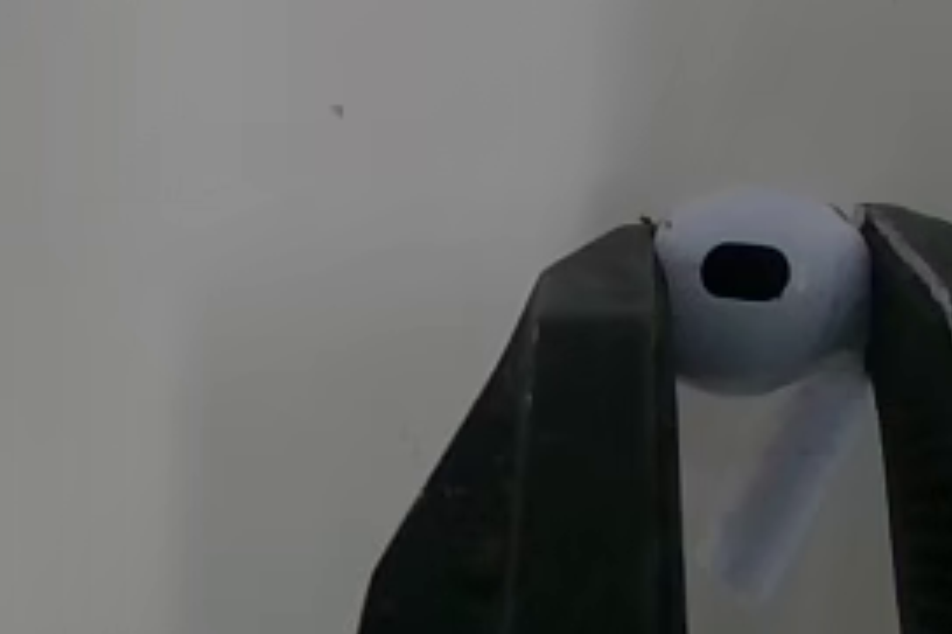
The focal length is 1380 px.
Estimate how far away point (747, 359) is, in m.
0.096
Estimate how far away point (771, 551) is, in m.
0.103
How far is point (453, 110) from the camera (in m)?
0.106
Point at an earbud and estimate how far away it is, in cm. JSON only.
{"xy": [757, 271], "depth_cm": 9.7}
